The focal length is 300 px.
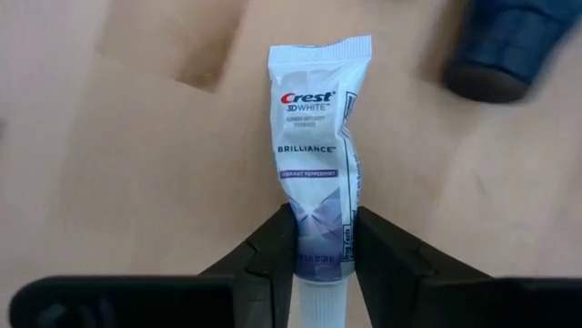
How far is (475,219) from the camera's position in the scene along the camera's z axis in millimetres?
115

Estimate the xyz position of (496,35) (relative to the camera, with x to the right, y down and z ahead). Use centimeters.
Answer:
(6.1, -3.9, 8.7)

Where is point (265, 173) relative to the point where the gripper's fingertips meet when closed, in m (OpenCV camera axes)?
(-0.020, -0.016, 0.001)

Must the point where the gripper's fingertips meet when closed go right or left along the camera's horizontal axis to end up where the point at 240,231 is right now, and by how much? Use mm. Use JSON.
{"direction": "left", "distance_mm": 30}

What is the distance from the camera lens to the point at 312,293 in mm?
94

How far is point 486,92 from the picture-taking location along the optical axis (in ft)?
0.323

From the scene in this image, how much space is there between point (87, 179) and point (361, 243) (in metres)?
0.100

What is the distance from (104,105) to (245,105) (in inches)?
2.01

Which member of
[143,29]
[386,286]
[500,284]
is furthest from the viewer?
[143,29]

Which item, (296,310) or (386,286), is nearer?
(386,286)

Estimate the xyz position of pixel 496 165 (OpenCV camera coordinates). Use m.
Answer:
(0.079, 0.000, 0.113)

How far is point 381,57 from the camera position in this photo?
0.108 metres

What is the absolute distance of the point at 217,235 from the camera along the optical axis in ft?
0.367

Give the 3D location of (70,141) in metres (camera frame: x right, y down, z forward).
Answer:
(-0.081, -0.009, 0.107)

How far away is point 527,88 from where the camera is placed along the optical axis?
0.291ft

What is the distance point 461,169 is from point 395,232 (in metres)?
0.054

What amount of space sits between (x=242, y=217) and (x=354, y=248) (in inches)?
1.69

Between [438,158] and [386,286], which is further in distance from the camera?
[438,158]

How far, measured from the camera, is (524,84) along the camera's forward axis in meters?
0.087

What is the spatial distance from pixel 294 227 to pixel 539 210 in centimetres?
10.0

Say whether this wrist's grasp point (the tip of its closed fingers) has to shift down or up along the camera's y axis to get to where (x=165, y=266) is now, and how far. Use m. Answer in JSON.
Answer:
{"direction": "down", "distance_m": 0.020}

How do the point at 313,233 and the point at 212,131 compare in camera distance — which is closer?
the point at 313,233

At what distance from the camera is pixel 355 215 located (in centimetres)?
9.2

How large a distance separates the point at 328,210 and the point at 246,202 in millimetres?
37

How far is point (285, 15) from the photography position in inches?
4.15

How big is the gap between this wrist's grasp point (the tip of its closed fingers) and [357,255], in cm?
2.2

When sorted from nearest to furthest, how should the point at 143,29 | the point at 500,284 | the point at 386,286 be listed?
the point at 500,284 → the point at 386,286 → the point at 143,29
